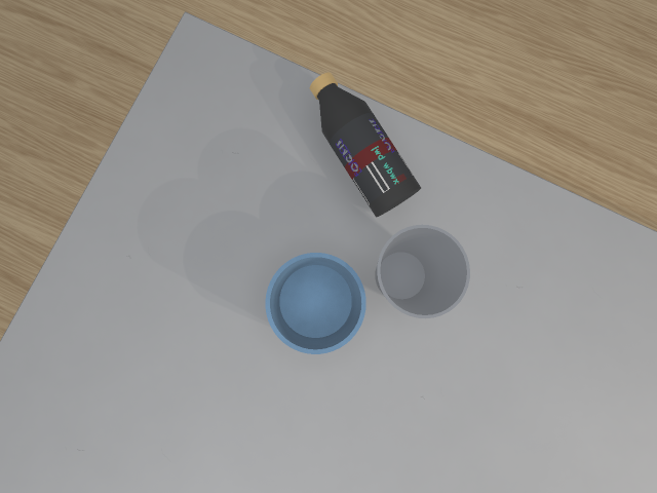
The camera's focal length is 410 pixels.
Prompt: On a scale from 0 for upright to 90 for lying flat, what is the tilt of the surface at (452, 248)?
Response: 8 deg.

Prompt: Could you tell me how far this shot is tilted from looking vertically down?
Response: 7 deg.

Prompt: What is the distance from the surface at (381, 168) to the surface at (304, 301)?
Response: 6.7 inches.

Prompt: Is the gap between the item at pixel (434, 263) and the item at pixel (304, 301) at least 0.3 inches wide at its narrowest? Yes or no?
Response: Yes.

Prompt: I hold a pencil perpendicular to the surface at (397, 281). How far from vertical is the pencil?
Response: 0 deg.

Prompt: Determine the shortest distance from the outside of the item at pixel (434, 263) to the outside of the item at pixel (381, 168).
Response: 1.4 inches.

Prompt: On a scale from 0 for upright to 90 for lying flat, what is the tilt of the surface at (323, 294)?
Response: 90 deg.

